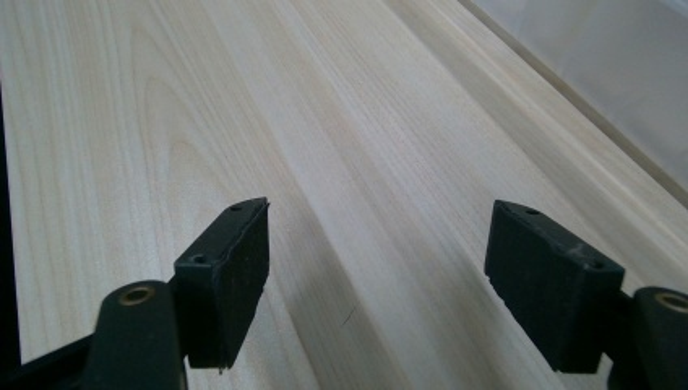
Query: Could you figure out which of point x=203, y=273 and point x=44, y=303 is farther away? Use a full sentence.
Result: As for point x=203, y=273 and point x=44, y=303, the farther away is point x=44, y=303.
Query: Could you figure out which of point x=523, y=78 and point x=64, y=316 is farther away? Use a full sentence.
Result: As for point x=523, y=78 and point x=64, y=316, the farther away is point x=523, y=78.
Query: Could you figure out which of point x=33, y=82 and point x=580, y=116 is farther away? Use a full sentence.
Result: As for point x=33, y=82 and point x=580, y=116, the farther away is point x=33, y=82.
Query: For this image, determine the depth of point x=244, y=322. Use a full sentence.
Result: The distance from the camera to point x=244, y=322 is 3.1 in.
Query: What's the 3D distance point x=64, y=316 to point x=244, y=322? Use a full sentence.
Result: The real-world distance between point x=64, y=316 and point x=244, y=322 is approximately 3.4 in.
